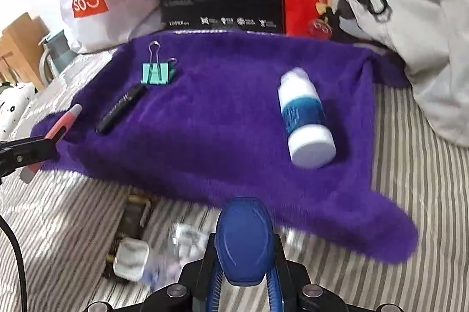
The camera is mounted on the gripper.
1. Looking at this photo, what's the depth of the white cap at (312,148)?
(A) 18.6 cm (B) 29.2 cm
A
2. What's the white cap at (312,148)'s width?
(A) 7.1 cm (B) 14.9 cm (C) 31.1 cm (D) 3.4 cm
D
